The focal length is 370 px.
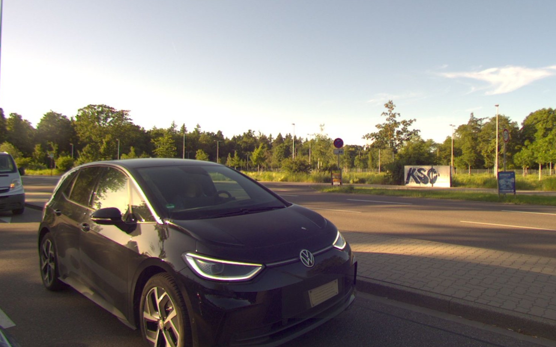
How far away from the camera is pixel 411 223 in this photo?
9.13 metres

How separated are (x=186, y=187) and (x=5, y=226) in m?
7.81

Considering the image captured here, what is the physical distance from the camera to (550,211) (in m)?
11.5

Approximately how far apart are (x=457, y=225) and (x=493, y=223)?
1.12 meters

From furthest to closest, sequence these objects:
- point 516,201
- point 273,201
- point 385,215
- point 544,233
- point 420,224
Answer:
point 516,201, point 385,215, point 420,224, point 544,233, point 273,201

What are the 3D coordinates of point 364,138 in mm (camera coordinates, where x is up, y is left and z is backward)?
(2653, -6812, -28847)

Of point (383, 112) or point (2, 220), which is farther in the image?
point (383, 112)

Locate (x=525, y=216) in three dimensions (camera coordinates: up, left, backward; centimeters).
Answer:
(-119, -698, -1011)

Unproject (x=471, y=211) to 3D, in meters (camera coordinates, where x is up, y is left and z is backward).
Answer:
(-1.15, -6.07, -11.35)

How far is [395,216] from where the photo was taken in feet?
34.5

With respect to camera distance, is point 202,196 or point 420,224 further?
point 420,224

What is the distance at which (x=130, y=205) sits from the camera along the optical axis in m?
4.44

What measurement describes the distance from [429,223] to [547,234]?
8.23ft

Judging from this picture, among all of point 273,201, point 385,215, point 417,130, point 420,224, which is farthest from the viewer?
point 417,130

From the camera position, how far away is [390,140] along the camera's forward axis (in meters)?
28.4

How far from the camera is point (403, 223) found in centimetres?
898

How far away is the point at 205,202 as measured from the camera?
499cm

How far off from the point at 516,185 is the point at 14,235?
1676 cm

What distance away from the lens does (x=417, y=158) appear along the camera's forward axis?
26733 mm

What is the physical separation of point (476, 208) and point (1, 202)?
14.9 metres

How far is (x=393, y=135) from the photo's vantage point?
1097 inches

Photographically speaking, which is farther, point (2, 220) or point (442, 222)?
point (2, 220)

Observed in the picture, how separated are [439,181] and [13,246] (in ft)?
75.2
